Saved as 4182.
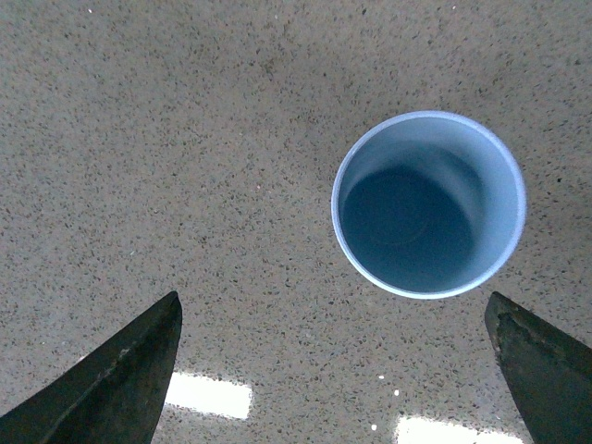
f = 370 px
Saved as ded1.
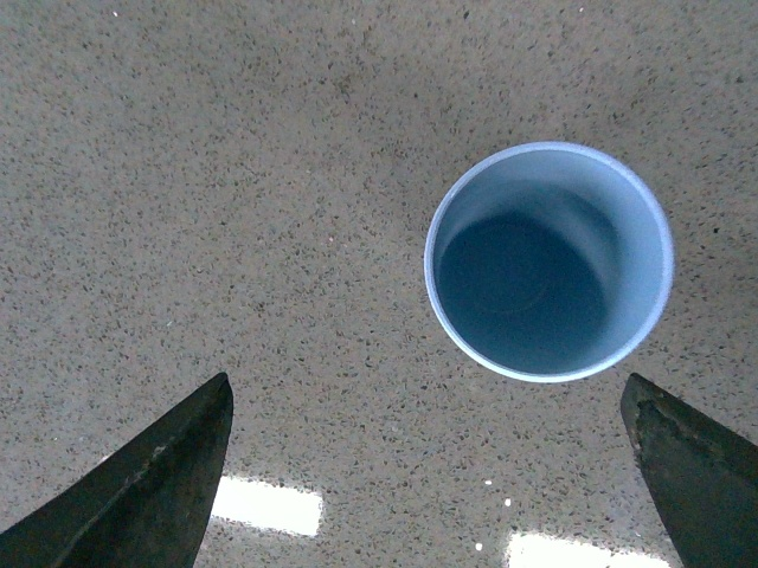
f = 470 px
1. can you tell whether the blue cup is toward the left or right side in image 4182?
Right
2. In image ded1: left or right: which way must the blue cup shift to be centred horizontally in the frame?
Left
